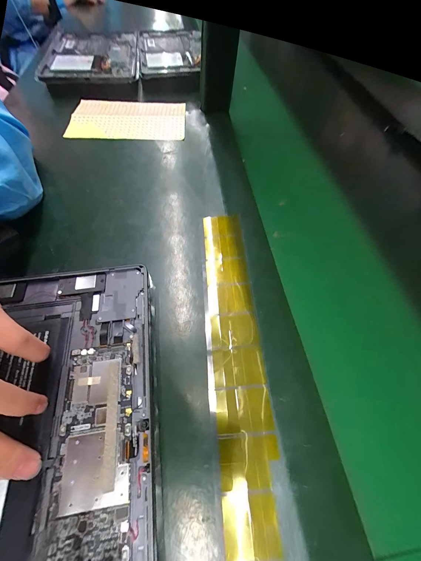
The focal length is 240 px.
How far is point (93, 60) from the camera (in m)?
0.525
